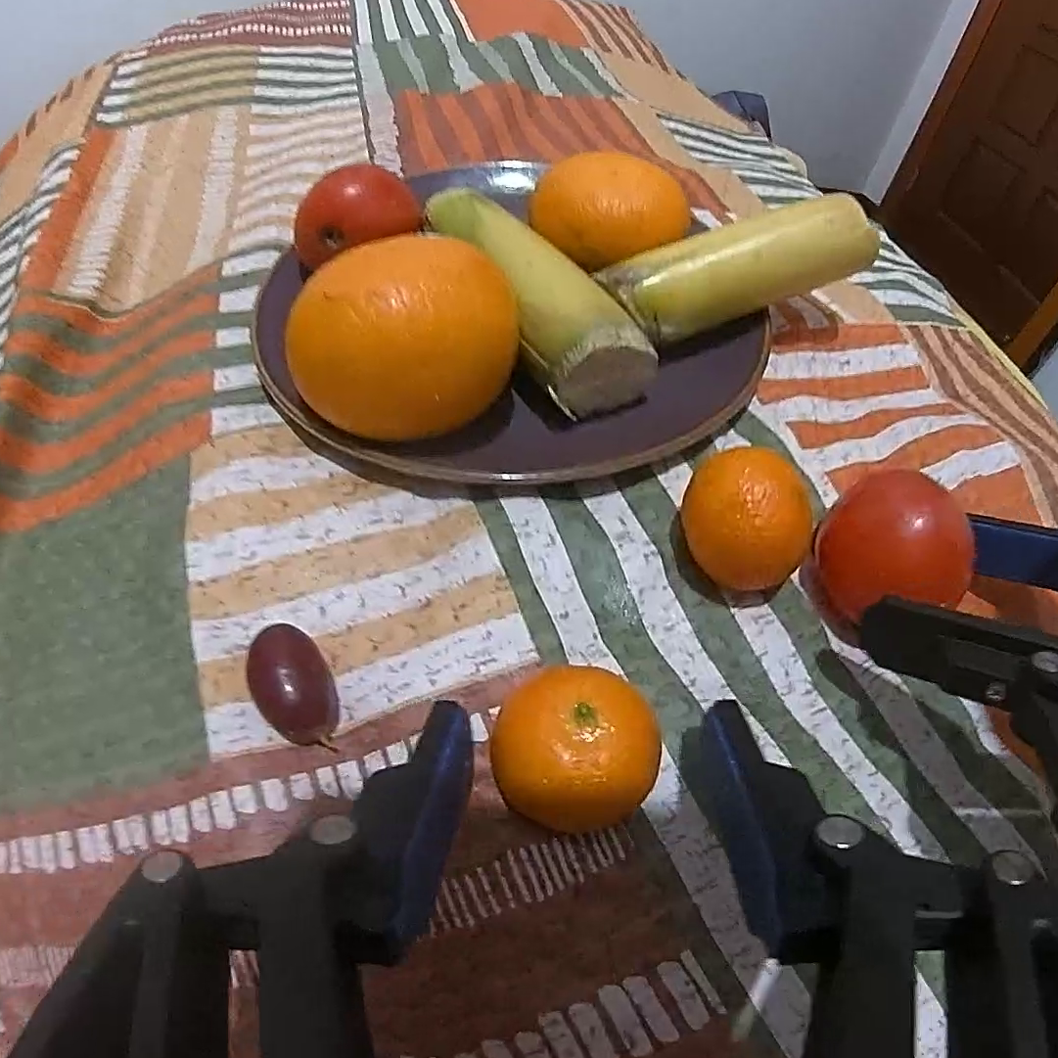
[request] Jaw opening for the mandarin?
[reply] approximately 3.4 centimetres
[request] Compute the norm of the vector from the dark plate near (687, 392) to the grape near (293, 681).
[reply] approximately 14.7 centimetres
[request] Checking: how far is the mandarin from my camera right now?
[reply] approximately 10.9 centimetres
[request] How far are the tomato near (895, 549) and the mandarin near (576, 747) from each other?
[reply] approximately 9.4 centimetres
